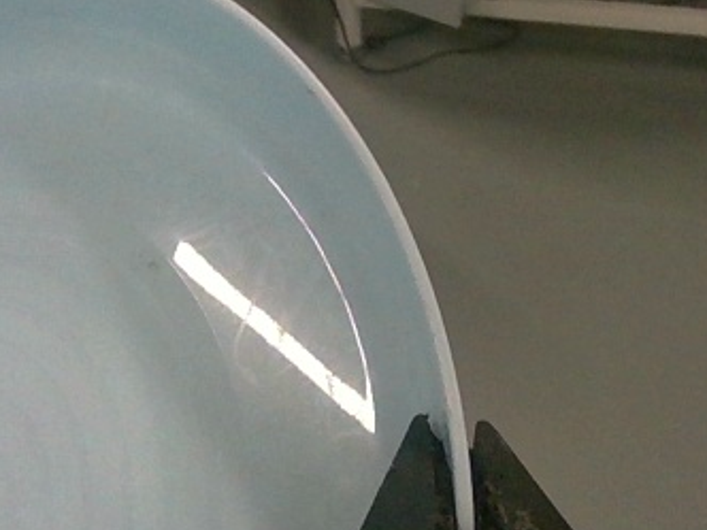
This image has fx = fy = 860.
Question: What's the range from the camera to the point at (314, 181) in inches?
Answer: 4.4 inches, roughly.

Question: Say the depth of the point at (280, 494). (in inches)
Answer: Looks like 4.5 inches.

Question: how far away is the point at (422, 382) from the point at (280, 494)
(in inches)
Answer: Roughly 1.3 inches.

